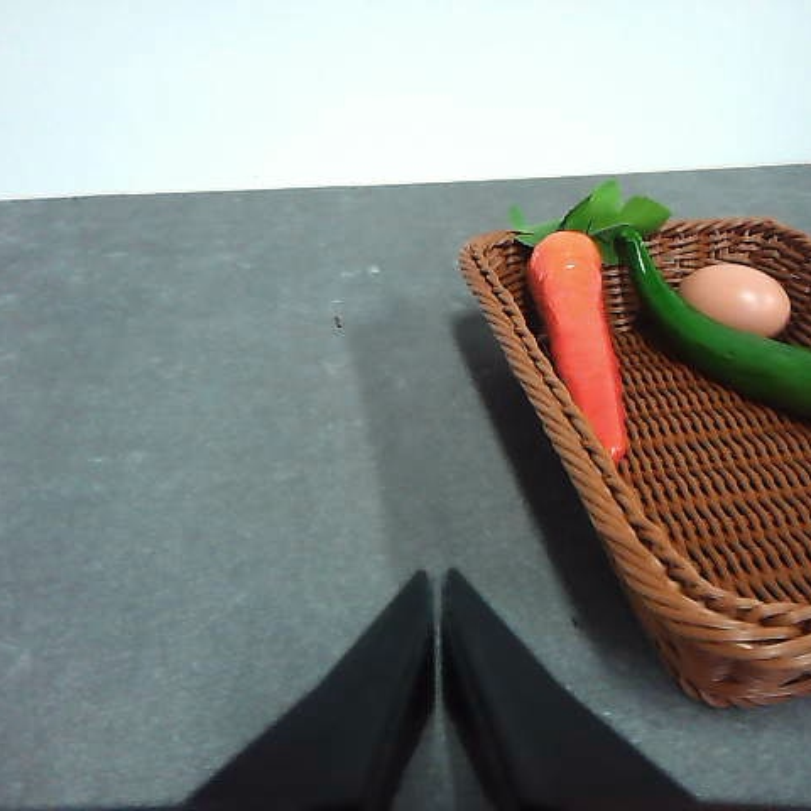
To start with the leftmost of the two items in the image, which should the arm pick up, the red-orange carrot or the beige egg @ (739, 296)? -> the red-orange carrot
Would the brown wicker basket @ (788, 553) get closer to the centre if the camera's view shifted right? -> yes
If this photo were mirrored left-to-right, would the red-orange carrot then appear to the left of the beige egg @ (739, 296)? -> no
